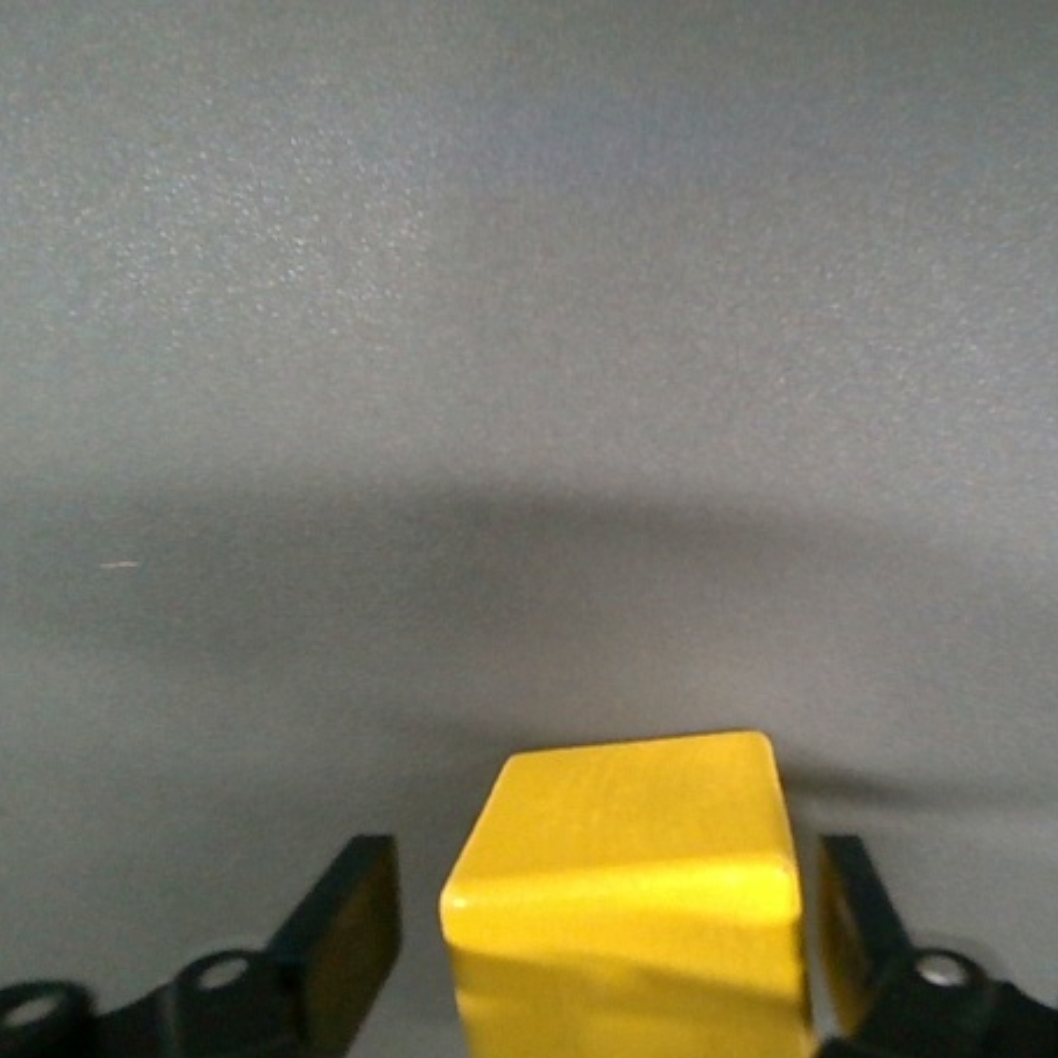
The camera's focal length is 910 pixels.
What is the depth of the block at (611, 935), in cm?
12.2
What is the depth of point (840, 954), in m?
0.136
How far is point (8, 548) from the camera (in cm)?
16.7
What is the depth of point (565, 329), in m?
0.158
